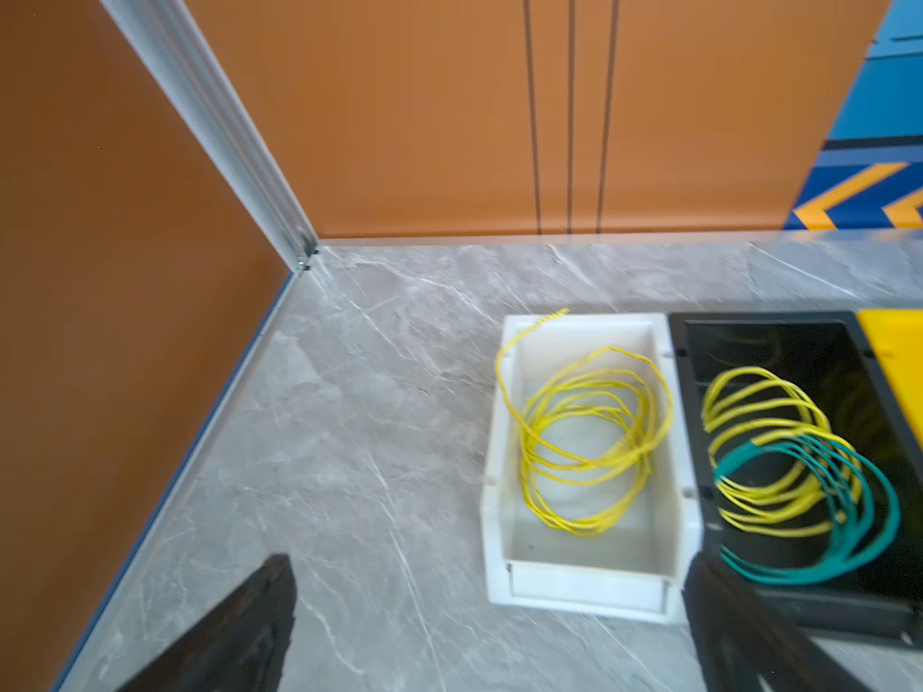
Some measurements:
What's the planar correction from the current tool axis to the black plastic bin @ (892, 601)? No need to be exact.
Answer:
The in-plane displacement from the gripper axis to the black plastic bin @ (892, 601) amounts to 8 inches right and 5 inches down.
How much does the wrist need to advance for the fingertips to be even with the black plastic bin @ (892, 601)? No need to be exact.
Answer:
Along where the gripper points, the separation between its tips and the black plastic bin @ (892, 601) is 3 inches.
